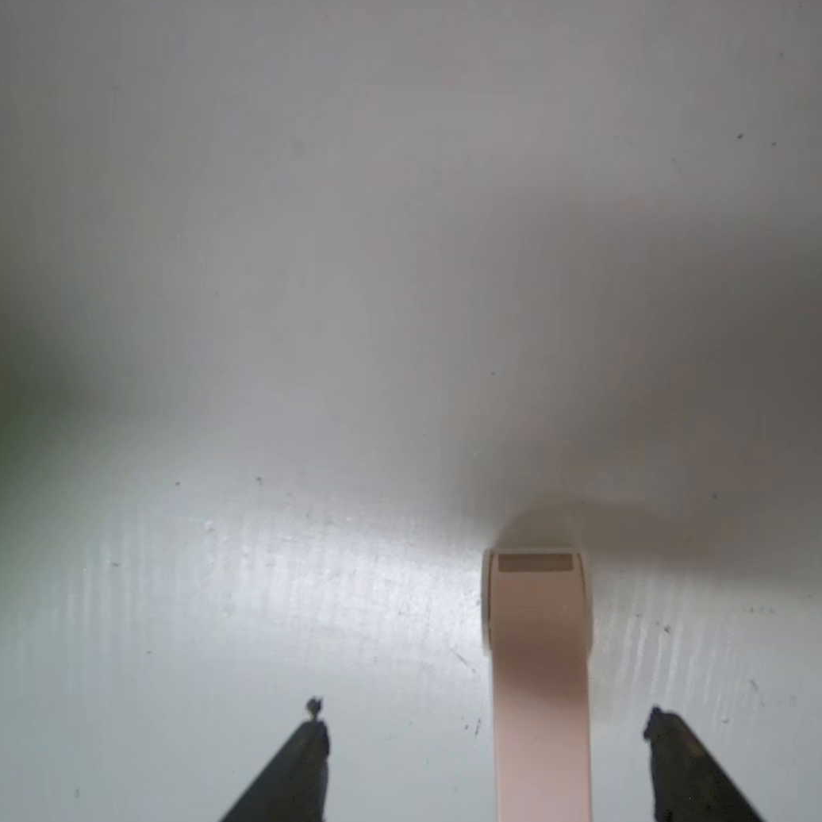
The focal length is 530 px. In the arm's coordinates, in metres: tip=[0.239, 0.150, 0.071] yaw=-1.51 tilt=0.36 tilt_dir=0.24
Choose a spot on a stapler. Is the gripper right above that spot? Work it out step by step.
Stapler: pixel (541, 725)
Where the gripper would land: (490, 674)
Offset right in the picture ≈ 0.011 m
Offset up in the picture ≈ -0.010 m
Picture right, in the arm's axes = (cos(yaw), sin(yaw)) = (cos(-1.51), sin(-1.51)) = (0.061, -0.998)
Picture up, in the arm's axes = (-sin(yaw), cos(yaw)) = (0.998, 0.061)
Move = offset right · picture right + offset up · picture up = 0.011 · (0.061, -0.998) + (-0.010) · (0.998, 0.061) = (-0.009, -0.012) m
Goal = tip + move = (0.239, 0.150) + (-0.009, -0.012) = (0.230, 0.138) m
Distance to move = √((-0.009)² + (-0.012)²) = 0.015 m
Lined up (within 0.02 m)? 0.015 < 0.02, so yes
